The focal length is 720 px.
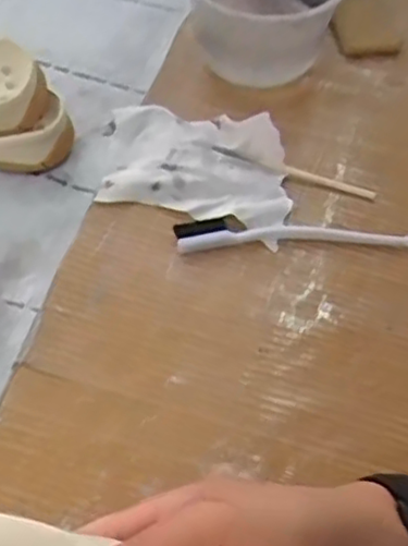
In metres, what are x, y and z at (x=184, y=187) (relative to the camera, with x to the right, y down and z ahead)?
(-0.015, -0.061, 0.545)

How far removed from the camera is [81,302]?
19.05 inches

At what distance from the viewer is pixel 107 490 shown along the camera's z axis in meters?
0.405

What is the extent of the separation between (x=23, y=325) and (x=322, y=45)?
14.25 inches

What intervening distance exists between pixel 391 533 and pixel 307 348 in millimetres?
201

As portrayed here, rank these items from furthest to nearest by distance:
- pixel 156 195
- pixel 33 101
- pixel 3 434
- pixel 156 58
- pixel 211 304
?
pixel 156 58 > pixel 33 101 > pixel 156 195 > pixel 211 304 > pixel 3 434

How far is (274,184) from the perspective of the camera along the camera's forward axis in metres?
0.560

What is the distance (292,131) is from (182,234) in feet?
0.478

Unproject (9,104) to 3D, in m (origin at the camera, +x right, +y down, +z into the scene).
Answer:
(-0.154, -0.130, 0.588)

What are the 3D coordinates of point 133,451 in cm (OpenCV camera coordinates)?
(-4.3, 10.8, 42.1)

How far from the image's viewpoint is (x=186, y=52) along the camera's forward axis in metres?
0.625

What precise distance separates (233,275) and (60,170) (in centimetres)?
18.9

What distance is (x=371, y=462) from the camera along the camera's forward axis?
0.428m

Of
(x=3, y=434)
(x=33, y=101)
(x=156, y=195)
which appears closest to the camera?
(x=3, y=434)

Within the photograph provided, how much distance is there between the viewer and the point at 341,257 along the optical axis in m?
0.520

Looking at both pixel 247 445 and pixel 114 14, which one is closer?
pixel 247 445

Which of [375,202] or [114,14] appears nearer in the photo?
[375,202]

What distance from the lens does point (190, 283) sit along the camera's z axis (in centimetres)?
50.0

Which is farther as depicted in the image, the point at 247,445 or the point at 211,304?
the point at 211,304

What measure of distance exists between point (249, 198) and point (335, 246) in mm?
74

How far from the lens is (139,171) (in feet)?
1.809

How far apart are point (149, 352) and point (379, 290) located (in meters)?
0.169

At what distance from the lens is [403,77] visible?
0.651m
